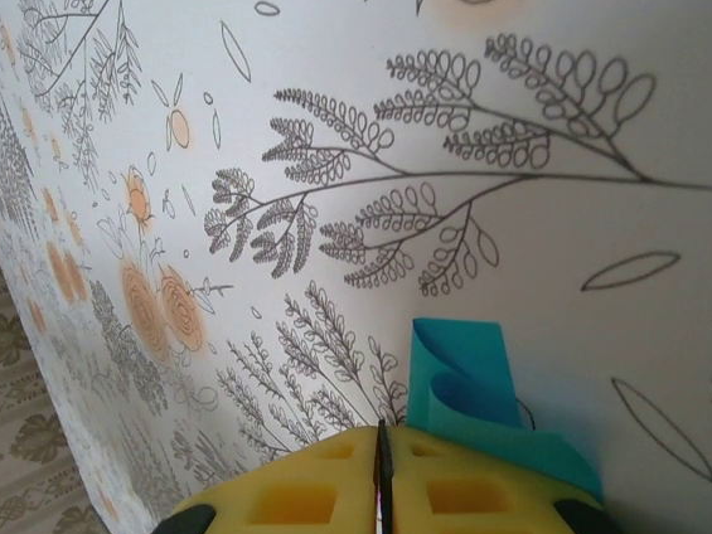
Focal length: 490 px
relative depth the surface at 211,341 wrt the paper at 469,379 ... 8 centimetres
camera-to-surface at 53,358 distance ... 47 centimetres
distance from camera to the surface at 39,233 ... 32 centimetres
the surface at 119,52 observed depth ... 14 centimetres
the surface at 507,57 depth estimate ... 5 centimetres
the surface at 459,270 camera depth ... 7 centimetres
